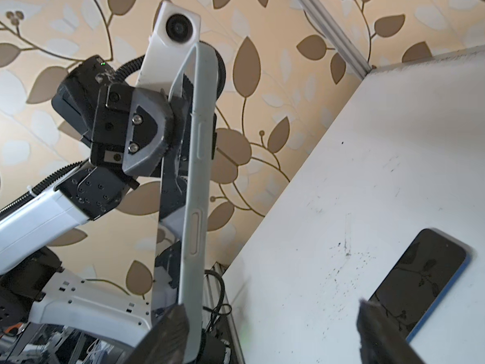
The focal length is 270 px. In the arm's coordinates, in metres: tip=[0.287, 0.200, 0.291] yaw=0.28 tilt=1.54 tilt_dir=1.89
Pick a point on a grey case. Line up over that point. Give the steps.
Grey case: at (195, 188)
Where the gripper would land: below the image
Offset right in the image: about -0.011 m
Offset up in the image: about 0.048 m
Image right, in the arm's axes = (cos(yaw), sin(yaw)) = (cos(0.28), sin(0.28)) = (0.961, 0.276)
Image up, in the arm's axes = (-sin(yaw), cos(yaw)) = (-0.276, 0.961)
Move = offset right * image right + offset up * image up = -0.011 * (0.961, 0.276) + 0.048 * (-0.276, 0.961) = (-0.024, 0.043) m
Goal = tip + move = (0.287, 0.200) + (-0.024, 0.043) = (0.263, 0.243) m
Distance to move = sqrt((-0.024)^2 + 0.043^2) = 0.049 m
Lined up before the move (within 0.02 m)? 0.049 >= 0.02, so no
